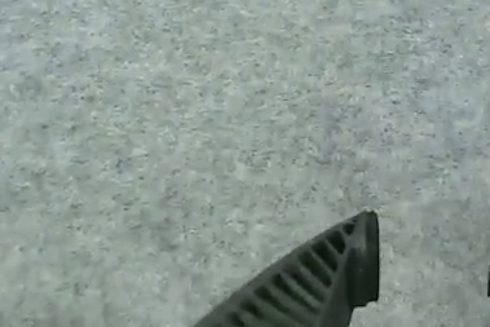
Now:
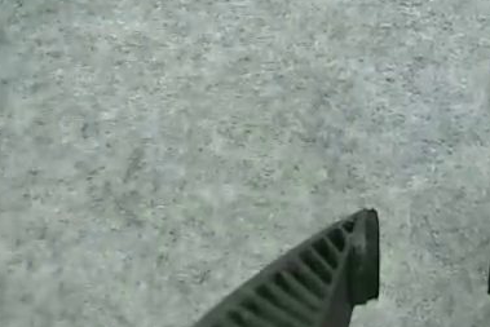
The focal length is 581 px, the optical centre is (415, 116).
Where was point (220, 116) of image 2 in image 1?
[241, 146]
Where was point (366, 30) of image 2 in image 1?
[371, 58]
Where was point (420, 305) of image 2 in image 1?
[435, 309]
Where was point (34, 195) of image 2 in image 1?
[76, 227]
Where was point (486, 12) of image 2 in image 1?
[483, 33]
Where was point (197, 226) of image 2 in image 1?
[226, 247]
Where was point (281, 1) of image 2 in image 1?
[291, 36]
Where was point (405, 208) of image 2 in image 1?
[416, 220]
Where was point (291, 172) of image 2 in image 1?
[309, 193]
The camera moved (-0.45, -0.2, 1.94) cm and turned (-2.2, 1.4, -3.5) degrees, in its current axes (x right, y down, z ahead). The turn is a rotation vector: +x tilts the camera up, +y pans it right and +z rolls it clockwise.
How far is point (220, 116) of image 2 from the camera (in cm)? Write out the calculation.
In image 1: (241, 146)
Lens distortion: small
Corrected for the turn = (241, 146) rotated by (2.2, -1.4, 3.5) degrees = (225, 113)
Disparity in x = 225 − 220 = 5 px, too small to triangulate
Depth ≈ 24.9 cm
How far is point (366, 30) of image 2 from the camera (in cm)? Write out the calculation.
In image 1: (371, 58)
Lens distortion: small
Corrected for the turn = (371, 58) rotated by (2.2, -1.4, 3.5) degrees = (361, 32)
Disparity in x = 361 − 366 = -5 px, too small to triangulate
Depth ≈ 28.7 cm
